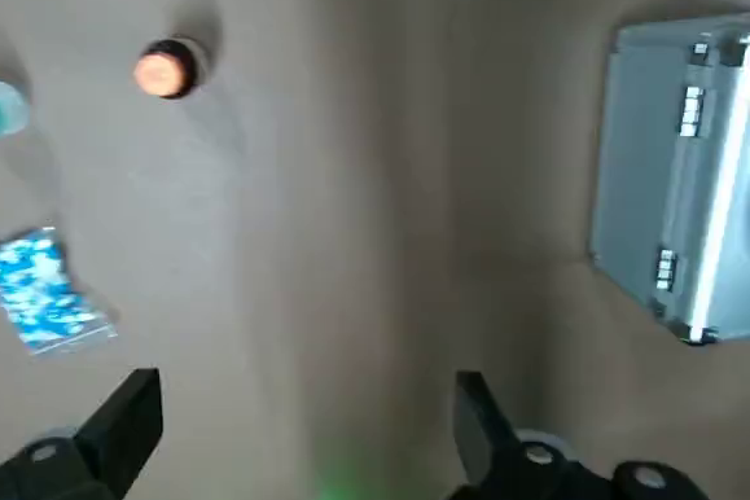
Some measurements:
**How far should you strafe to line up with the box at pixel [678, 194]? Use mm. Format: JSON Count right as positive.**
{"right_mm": 271}

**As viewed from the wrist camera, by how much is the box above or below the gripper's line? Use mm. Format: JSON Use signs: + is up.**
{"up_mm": 37}

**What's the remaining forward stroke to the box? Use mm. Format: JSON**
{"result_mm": 246}

